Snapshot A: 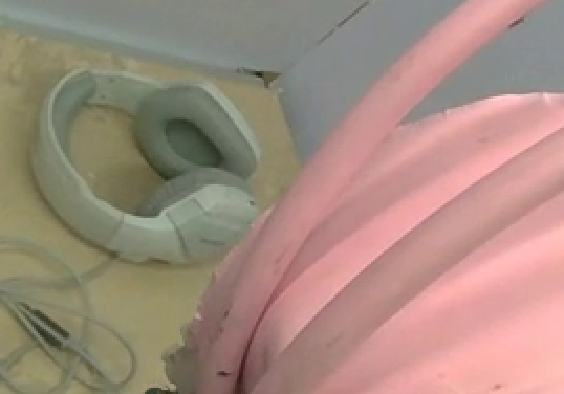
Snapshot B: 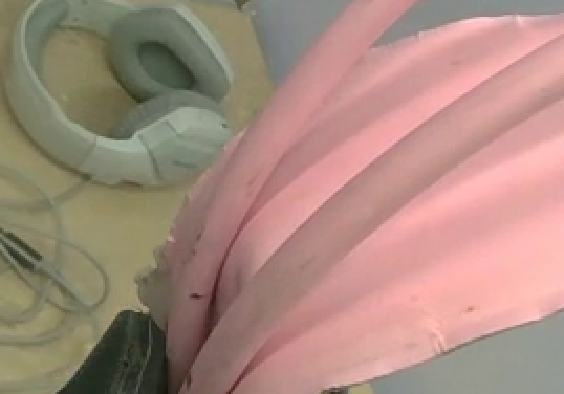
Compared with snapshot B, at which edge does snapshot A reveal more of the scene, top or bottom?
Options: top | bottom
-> top
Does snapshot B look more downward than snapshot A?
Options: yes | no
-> yes
